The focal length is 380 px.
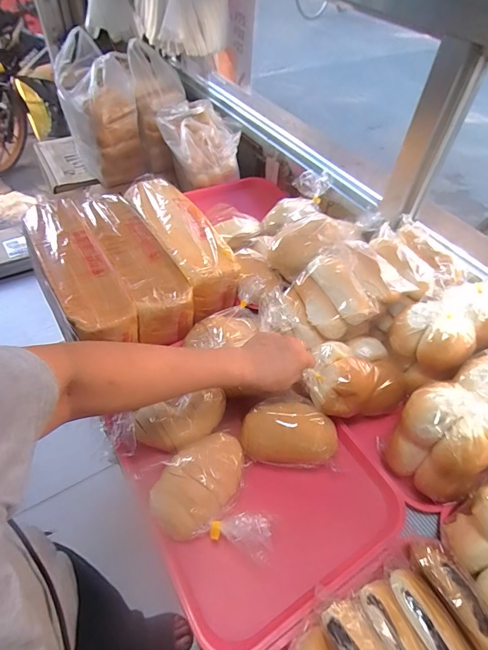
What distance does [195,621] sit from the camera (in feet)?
1.390

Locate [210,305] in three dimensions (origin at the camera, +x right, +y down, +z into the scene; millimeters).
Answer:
(-58, -35, 658)

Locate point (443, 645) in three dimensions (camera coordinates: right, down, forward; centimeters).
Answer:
(19.9, 32.0, 37.8)

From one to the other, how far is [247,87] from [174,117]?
215 millimetres

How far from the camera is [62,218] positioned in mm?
672

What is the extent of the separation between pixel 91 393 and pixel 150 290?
0.793 feet

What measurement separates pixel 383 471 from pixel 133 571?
0.821m

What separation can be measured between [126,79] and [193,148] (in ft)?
0.968

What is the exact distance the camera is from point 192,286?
60.5 centimetres

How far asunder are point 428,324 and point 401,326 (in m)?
0.035

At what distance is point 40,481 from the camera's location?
3.783 ft

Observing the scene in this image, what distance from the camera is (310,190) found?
0.810 m

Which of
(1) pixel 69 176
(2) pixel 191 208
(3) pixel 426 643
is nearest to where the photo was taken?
(3) pixel 426 643

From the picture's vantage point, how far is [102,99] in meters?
0.936

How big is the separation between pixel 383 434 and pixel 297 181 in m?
0.520

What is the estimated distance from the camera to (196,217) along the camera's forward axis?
699 millimetres

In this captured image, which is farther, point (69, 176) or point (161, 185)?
point (69, 176)

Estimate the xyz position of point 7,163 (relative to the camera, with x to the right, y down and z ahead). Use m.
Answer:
(-1.401, -0.955, 2.239)

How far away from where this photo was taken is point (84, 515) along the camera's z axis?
3.672 feet

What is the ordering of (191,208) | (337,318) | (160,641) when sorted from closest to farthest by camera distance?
1. (337,318)
2. (191,208)
3. (160,641)

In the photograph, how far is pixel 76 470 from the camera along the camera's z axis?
1175mm

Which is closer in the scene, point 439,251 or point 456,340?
point 456,340

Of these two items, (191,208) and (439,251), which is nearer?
(439,251)
